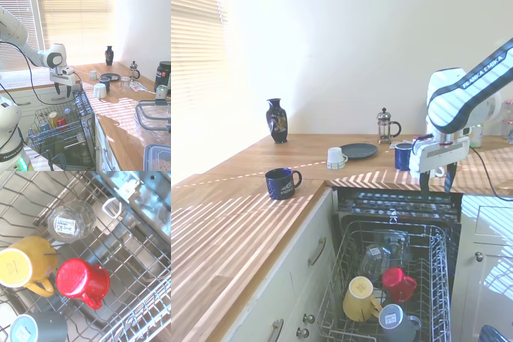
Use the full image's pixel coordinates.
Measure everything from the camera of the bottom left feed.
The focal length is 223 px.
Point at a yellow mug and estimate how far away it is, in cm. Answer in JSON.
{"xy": [18, 264], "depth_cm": 42.6}
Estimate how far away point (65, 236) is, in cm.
40.1
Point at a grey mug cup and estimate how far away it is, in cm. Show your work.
Pixel: (35, 331)
Opposite edges: (10, 330), (67, 330)
Span in the image = 67 - 10 = 57 px
Real span ~ 11.6 cm
Depth = focal length * real span / span in the image = 223 * 11.6 / 57 = 45.4 cm
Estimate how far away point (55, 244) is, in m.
0.53
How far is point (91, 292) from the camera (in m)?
0.44
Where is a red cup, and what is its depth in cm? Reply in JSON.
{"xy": [82, 281], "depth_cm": 42.2}
